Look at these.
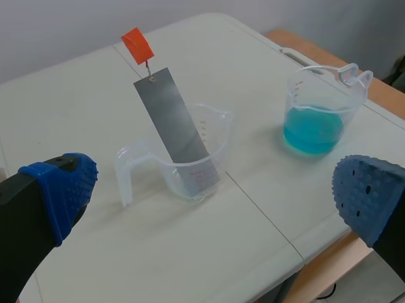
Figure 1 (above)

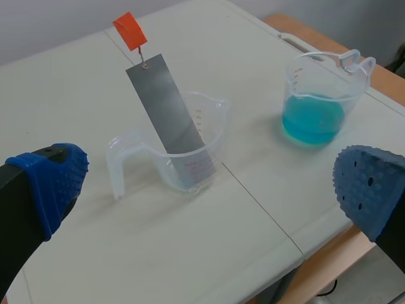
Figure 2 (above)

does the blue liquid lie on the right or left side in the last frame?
Right.
